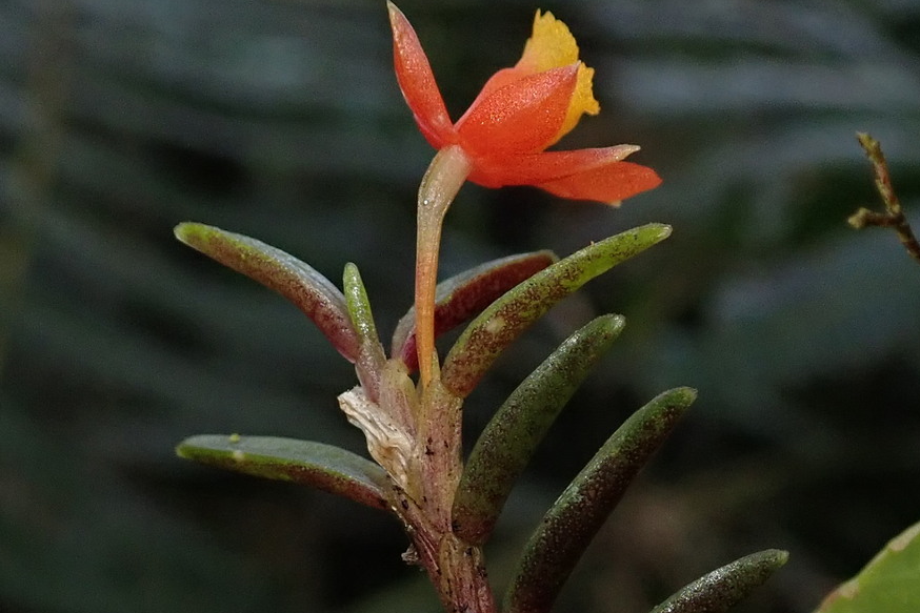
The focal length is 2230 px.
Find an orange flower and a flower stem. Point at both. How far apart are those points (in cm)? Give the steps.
Orange flower: at (506, 141), depth ≈ 11.0 cm
Flower stem: at (432, 246), depth ≈ 10.8 cm
Gap in the image plane ≈ 0.7 cm
Depth gap = 11.0 − 10.8 = 0.2 cm
Total distance = √(gap in the image plane² + depth gap²) = √(0.7² + 0.2²) = 0.7 cm
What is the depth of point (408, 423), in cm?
10.7
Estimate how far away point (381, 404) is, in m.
0.11
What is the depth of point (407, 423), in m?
0.11
